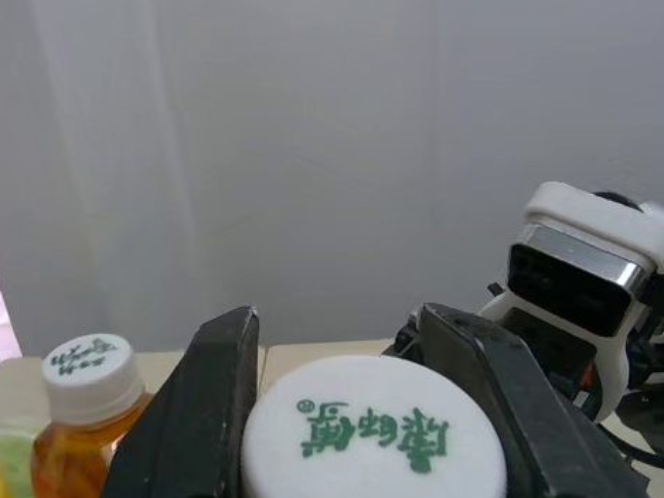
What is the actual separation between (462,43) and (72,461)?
2.670ft

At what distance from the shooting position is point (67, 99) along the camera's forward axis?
802 millimetres

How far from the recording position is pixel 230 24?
83.6cm

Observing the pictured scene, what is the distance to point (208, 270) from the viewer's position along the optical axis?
0.983 metres

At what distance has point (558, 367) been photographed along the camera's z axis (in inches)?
7.64

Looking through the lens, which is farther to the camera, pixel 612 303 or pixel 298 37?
pixel 298 37

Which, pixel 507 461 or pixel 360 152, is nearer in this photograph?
pixel 507 461

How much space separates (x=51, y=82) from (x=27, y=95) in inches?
1.71

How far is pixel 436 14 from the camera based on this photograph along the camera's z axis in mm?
833

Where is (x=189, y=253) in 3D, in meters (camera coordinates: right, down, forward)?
(-0.250, 0.009, 0.962)

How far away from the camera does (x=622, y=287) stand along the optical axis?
0.170 meters

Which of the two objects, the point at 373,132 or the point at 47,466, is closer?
the point at 47,466

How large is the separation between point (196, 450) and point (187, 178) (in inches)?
34.90

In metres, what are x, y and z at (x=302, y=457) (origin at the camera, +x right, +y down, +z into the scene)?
(-0.003, 0.024, 0.063)

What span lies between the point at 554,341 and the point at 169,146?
2.608 feet

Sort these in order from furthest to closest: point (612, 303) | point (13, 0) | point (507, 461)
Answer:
point (13, 0) → point (612, 303) → point (507, 461)

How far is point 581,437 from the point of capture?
2.53 inches

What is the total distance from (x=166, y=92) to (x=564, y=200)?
78.5 centimetres

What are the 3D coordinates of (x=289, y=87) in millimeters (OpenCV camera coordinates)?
(-66, -248, 863)

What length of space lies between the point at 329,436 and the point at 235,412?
1.2cm

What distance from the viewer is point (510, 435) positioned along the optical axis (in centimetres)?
6.6

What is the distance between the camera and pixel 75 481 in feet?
0.582

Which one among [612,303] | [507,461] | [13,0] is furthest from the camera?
[13,0]
